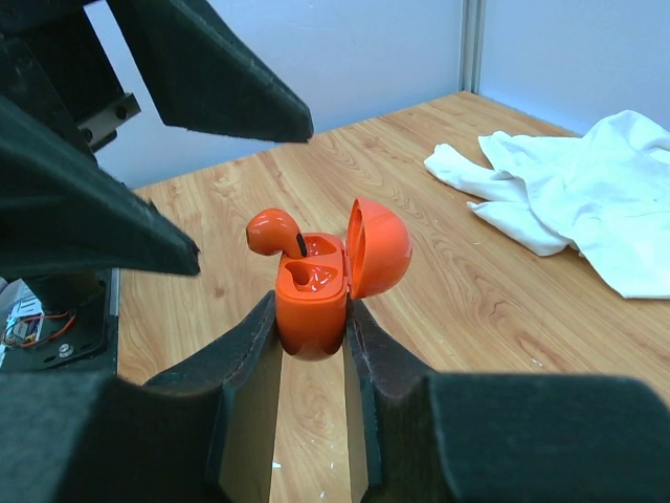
Input: How far away from the viewer does the spot at pixel 603,240 sit? No need to be exact. Write numbers in words.
Output: forty centimetres
Input: Please estimate how far the spot at pixel 211,217 lies from the spot at pixel 53,91. No need to be exact. Write numbers in words.
Output: forty-seven centimetres
Input: Which is nearer in depth, the spot at pixel 367,75 or the spot at pixel 634,106?
Output: the spot at pixel 634,106
Input: Estimate how far from the lens the spot at pixel 324,230 is. No need to be exact. Write numbers in words.
Output: fifty-four centimetres
